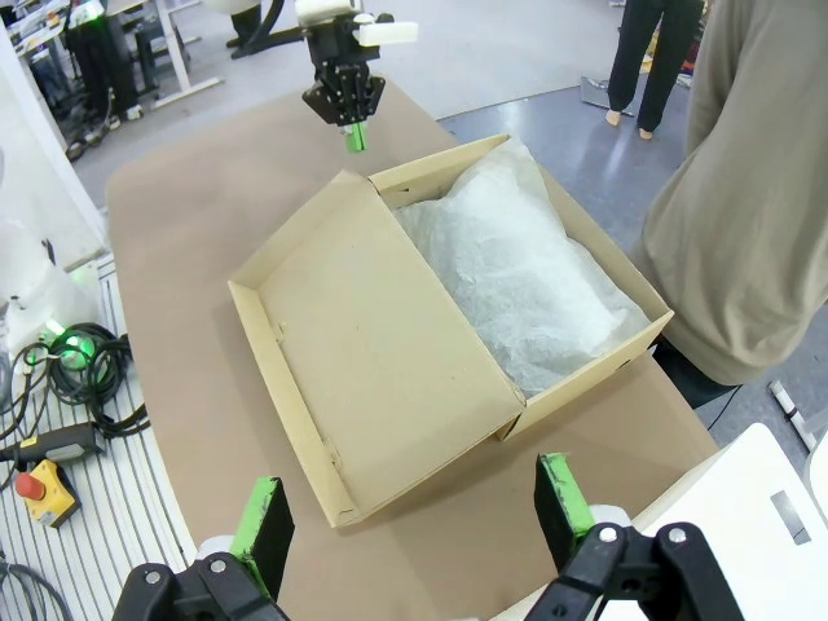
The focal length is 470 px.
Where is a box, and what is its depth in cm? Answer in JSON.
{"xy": [386, 387], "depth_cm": 47.8}
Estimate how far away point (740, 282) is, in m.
0.52
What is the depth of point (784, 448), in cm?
129.9
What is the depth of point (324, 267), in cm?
54.7
